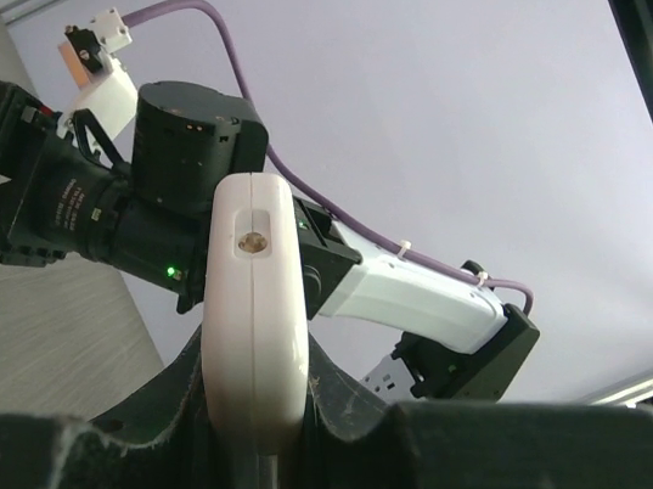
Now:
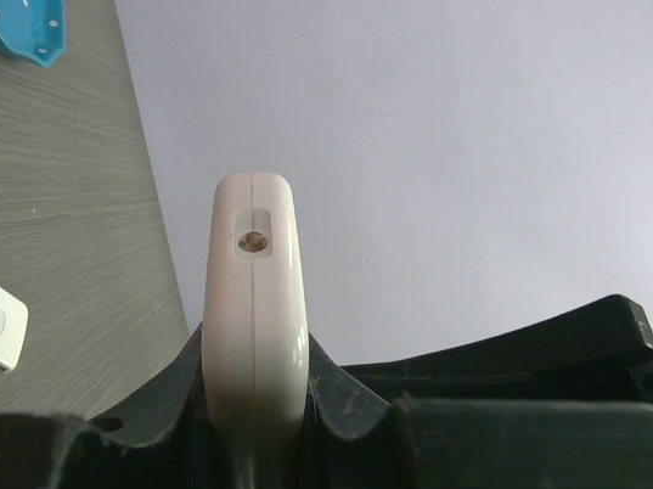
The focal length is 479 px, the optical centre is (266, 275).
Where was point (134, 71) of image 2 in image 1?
hidden
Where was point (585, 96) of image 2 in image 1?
[482, 68]
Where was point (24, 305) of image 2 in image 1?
out of view
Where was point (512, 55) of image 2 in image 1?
[406, 46]
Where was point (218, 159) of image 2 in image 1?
hidden
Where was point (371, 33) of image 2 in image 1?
[273, 55]
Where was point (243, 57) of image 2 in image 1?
hidden
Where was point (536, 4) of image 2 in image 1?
out of view
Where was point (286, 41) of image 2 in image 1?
[197, 80]
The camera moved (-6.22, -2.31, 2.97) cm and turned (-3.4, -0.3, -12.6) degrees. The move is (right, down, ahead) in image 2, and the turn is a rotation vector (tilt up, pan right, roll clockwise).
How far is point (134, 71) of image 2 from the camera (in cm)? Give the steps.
Same point in image 1: hidden, so can't triangulate
Estimated depth ≈ 74.9 cm
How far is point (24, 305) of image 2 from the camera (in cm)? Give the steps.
Same point in image 1: out of view, so can't triangulate
Estimated depth ≈ 33.3 cm
